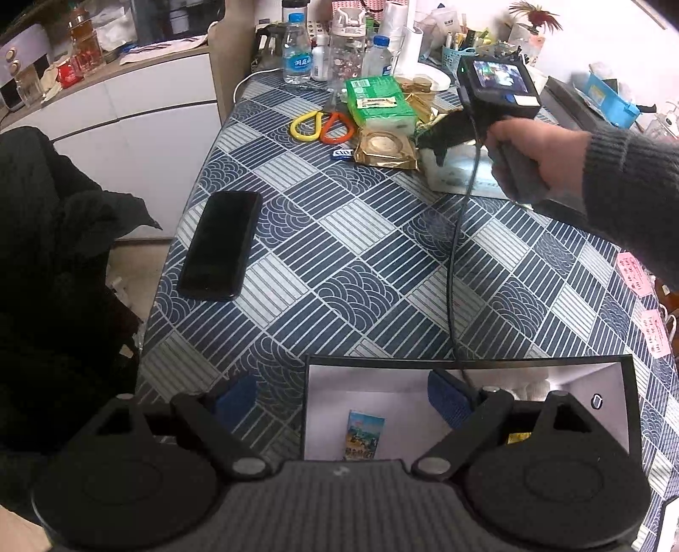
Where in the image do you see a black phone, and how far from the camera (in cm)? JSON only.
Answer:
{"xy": [221, 244], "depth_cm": 35.7}

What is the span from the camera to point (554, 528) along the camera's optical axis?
1.34 inches

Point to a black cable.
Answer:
(450, 275)

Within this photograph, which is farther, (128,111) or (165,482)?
(128,111)

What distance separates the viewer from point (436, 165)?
42.6cm

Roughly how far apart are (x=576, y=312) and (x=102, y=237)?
677 mm

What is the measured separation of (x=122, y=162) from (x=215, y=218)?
0.723 m

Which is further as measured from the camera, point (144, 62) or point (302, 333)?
point (144, 62)

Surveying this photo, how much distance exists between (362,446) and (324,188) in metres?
0.332

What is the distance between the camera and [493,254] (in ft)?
1.299

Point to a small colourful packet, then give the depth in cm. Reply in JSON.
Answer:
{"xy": [365, 435], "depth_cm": 27.3}

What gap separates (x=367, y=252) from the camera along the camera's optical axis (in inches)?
14.96

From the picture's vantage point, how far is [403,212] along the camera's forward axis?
0.416m

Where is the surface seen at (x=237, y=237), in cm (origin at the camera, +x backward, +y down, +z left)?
(-36.3, -7.3, 12.5)

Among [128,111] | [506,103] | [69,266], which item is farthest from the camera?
[128,111]

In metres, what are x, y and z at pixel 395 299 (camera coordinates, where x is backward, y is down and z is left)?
(-0.354, 0.001, -0.062)

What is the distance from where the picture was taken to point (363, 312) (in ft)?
1.126

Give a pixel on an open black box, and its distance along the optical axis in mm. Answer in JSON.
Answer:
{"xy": [467, 363], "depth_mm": 211}

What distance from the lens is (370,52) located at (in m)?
0.478

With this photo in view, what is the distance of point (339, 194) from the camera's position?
42.3 cm

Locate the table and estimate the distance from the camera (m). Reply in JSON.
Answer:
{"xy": [361, 263], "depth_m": 0.372}

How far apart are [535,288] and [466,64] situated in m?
0.300
